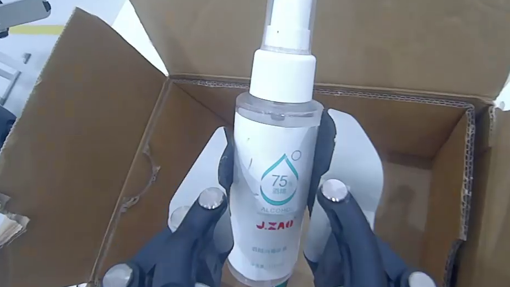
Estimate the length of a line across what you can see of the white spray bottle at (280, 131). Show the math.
Real size: about 3.6 cm
Edge pixels: (234, 123), (316, 137)
Apparent size = sqrt((316 - 234)^2 + (137 - 123)^2) = 83 px
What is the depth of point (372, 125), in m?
0.246
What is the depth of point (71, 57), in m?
0.198
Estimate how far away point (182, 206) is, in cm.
8.9
